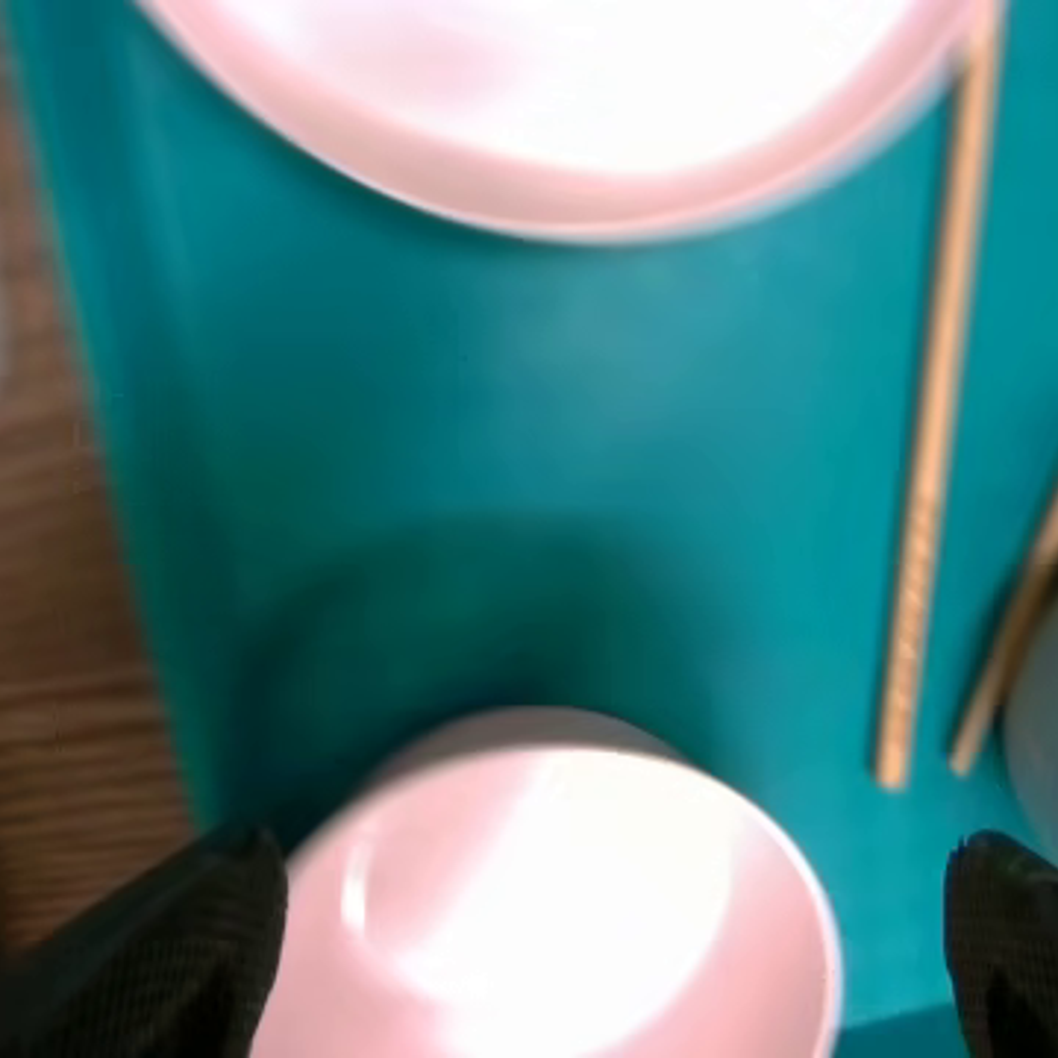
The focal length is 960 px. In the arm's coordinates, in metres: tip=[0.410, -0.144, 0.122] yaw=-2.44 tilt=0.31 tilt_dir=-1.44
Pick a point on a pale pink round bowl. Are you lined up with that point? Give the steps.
Pale pink round bowl: pixel (562, 886)
Where the gripper would land: (522, 576)
Error right in the picture ~ 0.009 m
Error up in the picture ~ -0.077 m
Picture right, in the arm's axes = (cos(yaw), sin(yaw)) = (cos(-2.44), sin(-2.44)) = (-0.764, -0.645)
Picture up, in the arm's axes = (-sin(yaw), cos(yaw)) = (0.645, -0.764)
Move = error right * picture right + error up * picture up = 0.009 * (-0.764, -0.645) + (-0.077) * (0.645, -0.764) = (-0.057, 0.053) m
Goal = tip + move = (0.410, -0.144) + (-0.057, 0.053) = (0.353, -0.091) m
Length of the move = sqrt((-0.057)**2 + 0.053**2) = 0.078 m
Lined up (within 0.02 m)? 0.078 >= 0.02, so no
